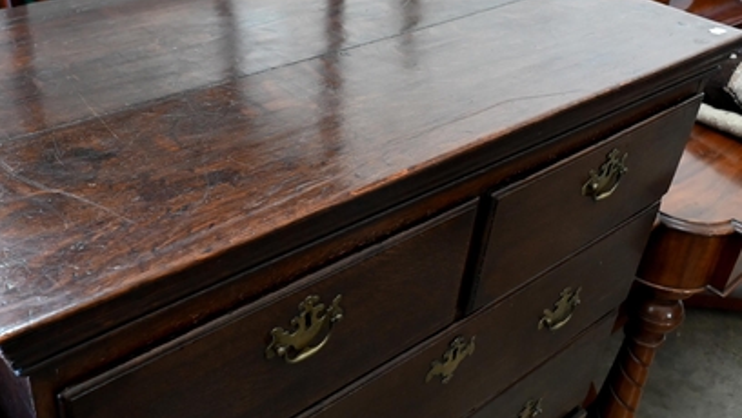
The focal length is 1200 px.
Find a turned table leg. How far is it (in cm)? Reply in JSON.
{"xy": [626, 386], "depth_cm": 200.1}
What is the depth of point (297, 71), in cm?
134.3
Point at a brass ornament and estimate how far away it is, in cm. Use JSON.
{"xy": [304, 331], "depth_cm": 124.8}
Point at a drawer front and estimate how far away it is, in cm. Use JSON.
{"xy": [450, 373], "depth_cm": 149.4}
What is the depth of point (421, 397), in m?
1.479
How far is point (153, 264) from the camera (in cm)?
108.3
